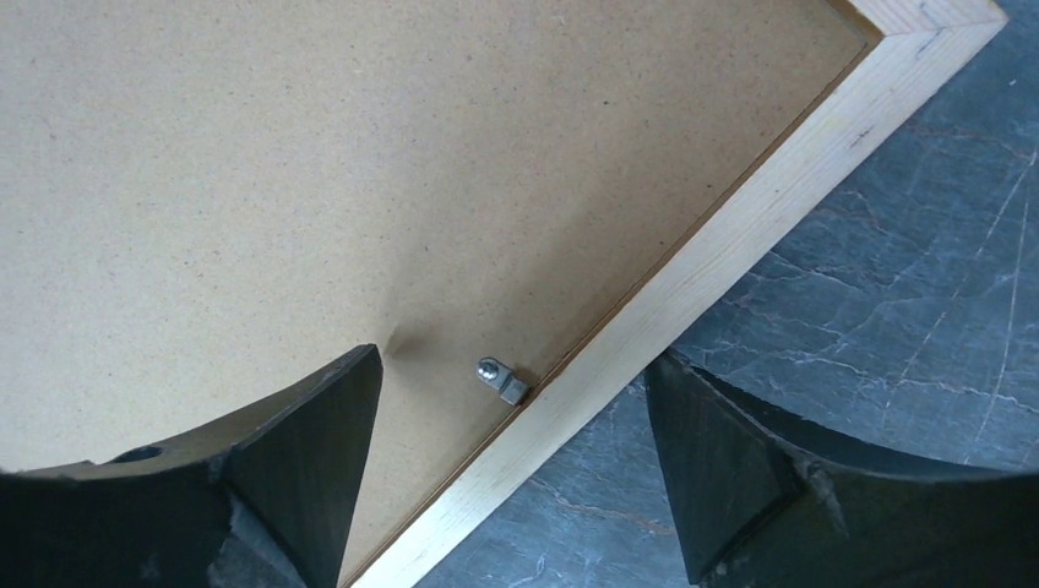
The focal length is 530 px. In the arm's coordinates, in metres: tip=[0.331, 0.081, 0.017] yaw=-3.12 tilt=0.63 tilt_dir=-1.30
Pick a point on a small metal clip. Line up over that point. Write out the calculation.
Small metal clip: at (495, 374)
Spot straight below the gripper: (513, 351)
Gap right in the picture: about -0.005 m
Gap up in the picture: about -0.007 m
Picture right, in the arm's axes = (cos(yaw), sin(yaw)) = (cos(-3.12), sin(-3.12)) = (-1.000, -0.022)
Picture up, in the arm's axes = (-sin(yaw), cos(yaw)) = (0.022, -1.000)
Move = gap right * picture right + gap up * picture up = -0.005 * (-1.000, -0.022) + (-0.007) * (0.022, -1.000) = (0.005, 0.007) m
Goal = tip + move = (0.331, 0.081) + (0.005, 0.007) = (0.336, 0.088) m
Distance to move = sqrt(0.005^2 + 0.007^2) = 0.009 m
Already lined up (within 0.02 m)? 0.009 < 0.02, so yes
